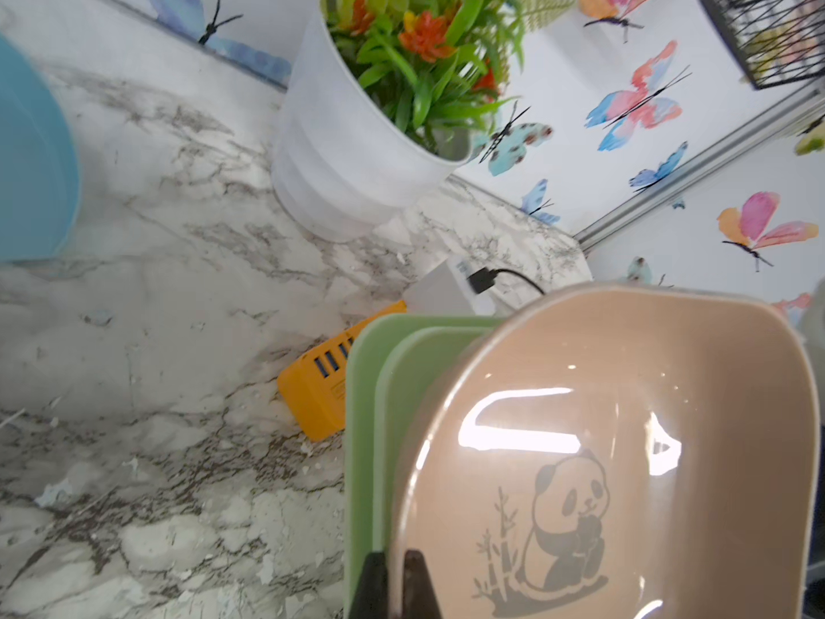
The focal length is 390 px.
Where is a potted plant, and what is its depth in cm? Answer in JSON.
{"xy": [399, 71], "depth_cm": 21.4}
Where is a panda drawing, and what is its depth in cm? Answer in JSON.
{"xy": [564, 548], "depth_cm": 13.2}
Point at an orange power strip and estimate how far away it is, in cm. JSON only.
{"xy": [312, 381], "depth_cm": 22.7}
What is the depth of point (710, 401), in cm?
13.4
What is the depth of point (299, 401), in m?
0.233
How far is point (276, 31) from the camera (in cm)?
33.8
